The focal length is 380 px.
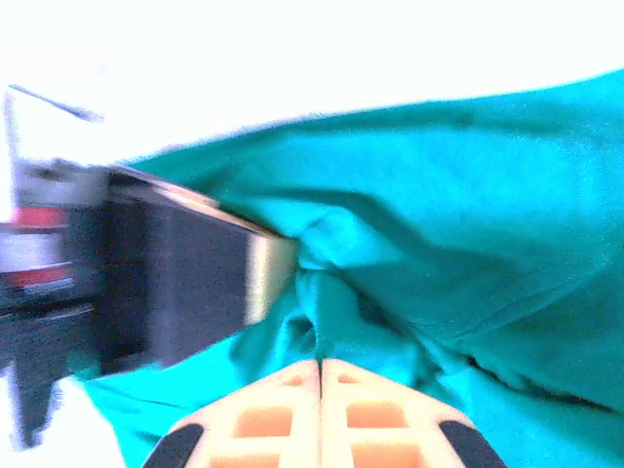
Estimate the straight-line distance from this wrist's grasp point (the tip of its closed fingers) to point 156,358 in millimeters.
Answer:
64

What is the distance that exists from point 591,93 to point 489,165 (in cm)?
6.4

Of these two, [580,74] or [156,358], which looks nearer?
[156,358]

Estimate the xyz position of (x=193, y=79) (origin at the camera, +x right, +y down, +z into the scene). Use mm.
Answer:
(-111, -140, 345)

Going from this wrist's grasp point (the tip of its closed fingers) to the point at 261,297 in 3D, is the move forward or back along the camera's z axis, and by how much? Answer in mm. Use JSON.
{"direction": "forward", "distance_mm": 51}

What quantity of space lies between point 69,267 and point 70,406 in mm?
260

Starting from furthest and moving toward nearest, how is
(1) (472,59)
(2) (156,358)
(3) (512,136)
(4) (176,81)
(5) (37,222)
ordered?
(4) (176,81) > (1) (472,59) > (3) (512,136) > (2) (156,358) > (5) (37,222)

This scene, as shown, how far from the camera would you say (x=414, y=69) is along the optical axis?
25.3cm

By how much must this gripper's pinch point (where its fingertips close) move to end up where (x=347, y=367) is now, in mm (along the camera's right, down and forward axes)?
(6, -6, -9)

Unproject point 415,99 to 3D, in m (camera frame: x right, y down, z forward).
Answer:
(0.065, -0.087, 0.245)

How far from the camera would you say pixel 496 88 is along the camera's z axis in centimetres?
22.6

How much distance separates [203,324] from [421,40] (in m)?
0.233

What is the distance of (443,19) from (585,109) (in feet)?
0.370

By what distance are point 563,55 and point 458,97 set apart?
0.059 m

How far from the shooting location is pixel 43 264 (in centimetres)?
10.3

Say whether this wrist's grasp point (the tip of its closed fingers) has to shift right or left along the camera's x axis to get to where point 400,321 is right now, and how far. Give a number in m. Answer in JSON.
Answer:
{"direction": "right", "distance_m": 0.044}

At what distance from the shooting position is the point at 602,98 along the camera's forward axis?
19.4 centimetres

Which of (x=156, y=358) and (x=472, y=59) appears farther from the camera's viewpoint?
(x=472, y=59)

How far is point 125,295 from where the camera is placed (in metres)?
0.123

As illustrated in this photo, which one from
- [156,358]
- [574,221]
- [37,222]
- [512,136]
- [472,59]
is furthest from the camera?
[472,59]

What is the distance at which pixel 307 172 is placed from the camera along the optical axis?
24.7 cm

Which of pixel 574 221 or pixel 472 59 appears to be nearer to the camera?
pixel 574 221

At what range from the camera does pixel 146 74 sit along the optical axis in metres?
0.377

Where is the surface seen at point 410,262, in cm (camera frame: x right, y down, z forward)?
(5.2, 1.6, 20.4)

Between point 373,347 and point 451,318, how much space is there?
4.2 cm

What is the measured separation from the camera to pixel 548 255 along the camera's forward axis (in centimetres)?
17.9

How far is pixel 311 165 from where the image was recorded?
247 mm
